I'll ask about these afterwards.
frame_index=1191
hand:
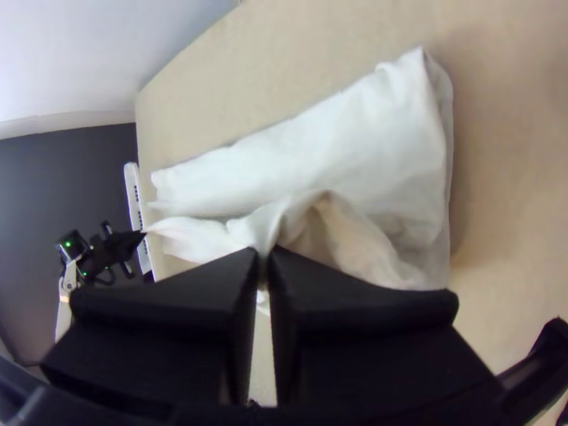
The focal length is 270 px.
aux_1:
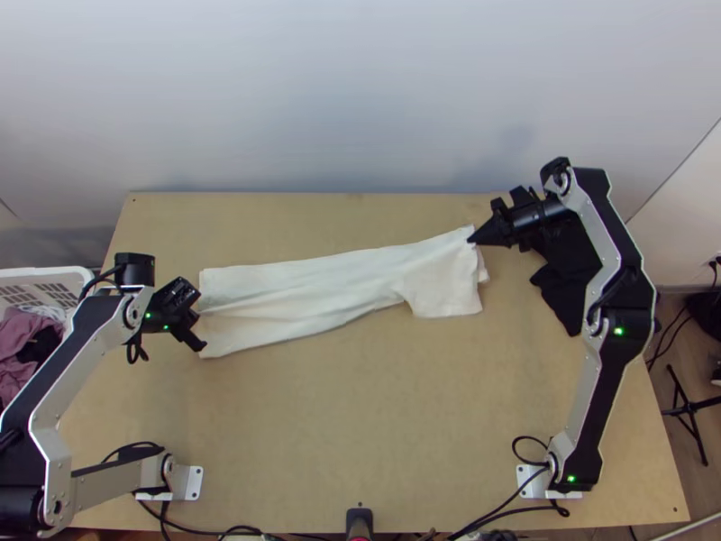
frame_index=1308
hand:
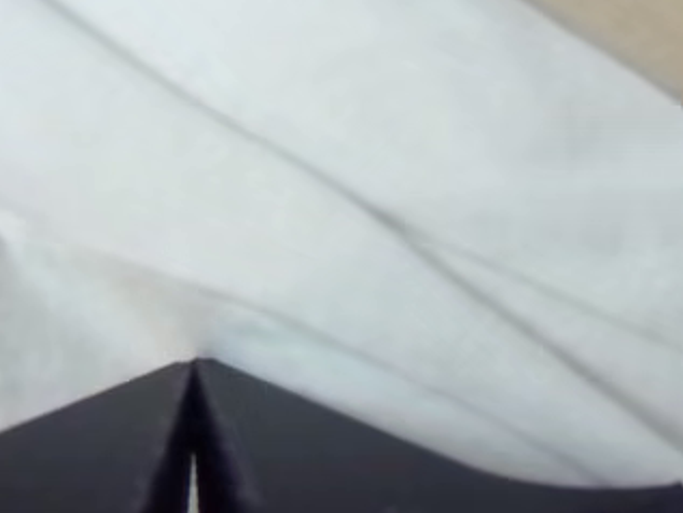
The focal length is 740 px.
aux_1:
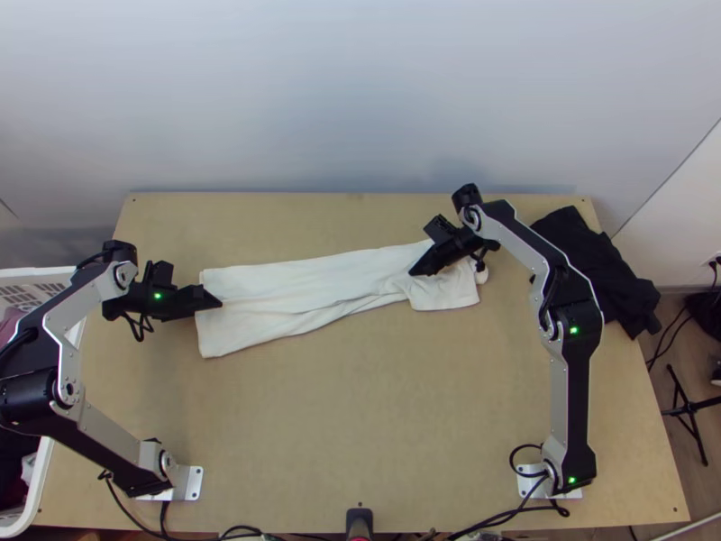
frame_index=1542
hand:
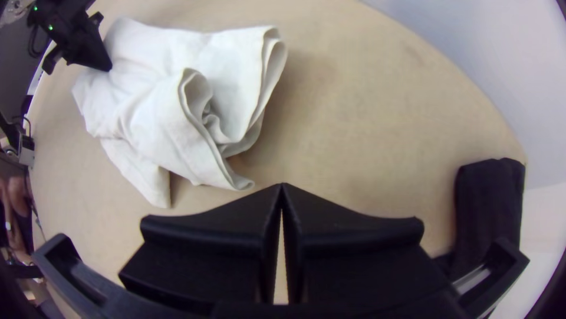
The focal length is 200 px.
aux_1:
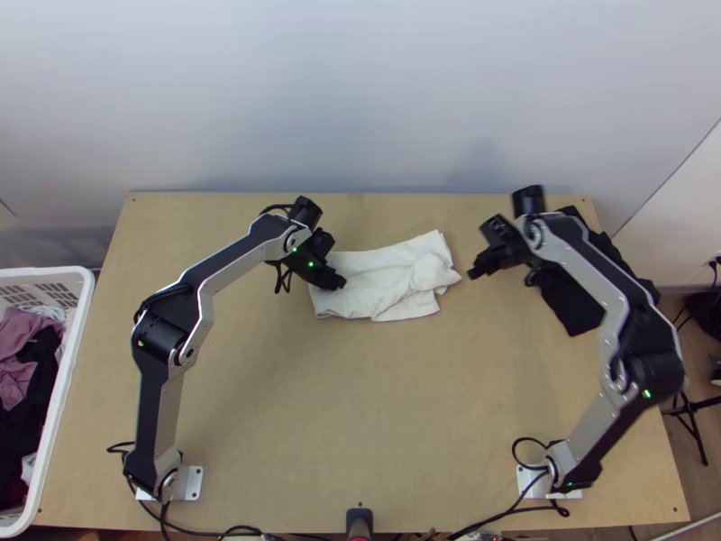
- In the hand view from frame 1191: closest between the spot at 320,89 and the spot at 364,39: spot at 364,39
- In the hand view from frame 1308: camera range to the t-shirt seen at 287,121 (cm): 13.1
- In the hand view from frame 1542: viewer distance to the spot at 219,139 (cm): 13.1
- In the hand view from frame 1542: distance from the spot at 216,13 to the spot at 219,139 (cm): 19.6
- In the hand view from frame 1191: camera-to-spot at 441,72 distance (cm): 12.7
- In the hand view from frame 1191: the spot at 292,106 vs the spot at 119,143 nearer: spot at 292,106
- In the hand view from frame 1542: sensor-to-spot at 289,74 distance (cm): 19.3
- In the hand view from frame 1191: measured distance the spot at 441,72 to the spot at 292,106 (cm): 14.6
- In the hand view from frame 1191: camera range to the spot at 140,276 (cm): 123.1
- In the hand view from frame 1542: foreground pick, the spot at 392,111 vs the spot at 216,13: spot at 392,111
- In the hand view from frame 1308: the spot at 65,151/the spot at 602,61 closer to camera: spot at 602,61
